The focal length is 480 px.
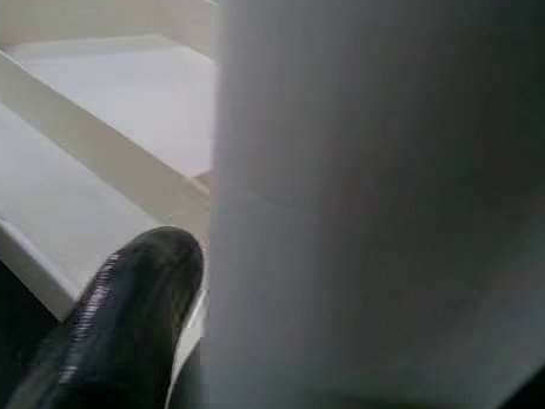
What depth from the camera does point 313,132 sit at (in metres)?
0.06

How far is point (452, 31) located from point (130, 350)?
0.05 m

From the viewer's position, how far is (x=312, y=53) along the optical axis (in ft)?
0.21

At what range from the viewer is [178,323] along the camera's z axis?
72 millimetres

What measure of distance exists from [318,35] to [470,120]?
23 millimetres

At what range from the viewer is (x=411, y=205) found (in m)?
0.06

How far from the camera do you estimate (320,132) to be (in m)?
0.06

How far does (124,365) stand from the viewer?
0.06 metres

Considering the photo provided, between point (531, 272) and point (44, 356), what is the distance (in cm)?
6.6

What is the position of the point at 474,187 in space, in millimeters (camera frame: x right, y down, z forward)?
(23, -2, 57)

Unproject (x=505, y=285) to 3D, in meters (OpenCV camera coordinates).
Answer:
(0.031, 0.011, 0.067)

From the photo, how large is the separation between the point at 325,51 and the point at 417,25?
0.02m

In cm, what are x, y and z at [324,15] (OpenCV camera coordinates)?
(0.7, -2.4, 6.1)

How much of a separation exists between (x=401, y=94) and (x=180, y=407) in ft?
0.19

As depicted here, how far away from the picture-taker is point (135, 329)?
6.3 centimetres

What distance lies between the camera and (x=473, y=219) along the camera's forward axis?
0.06 meters

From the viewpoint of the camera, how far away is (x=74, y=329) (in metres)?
0.06

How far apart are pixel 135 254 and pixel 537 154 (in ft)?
0.19
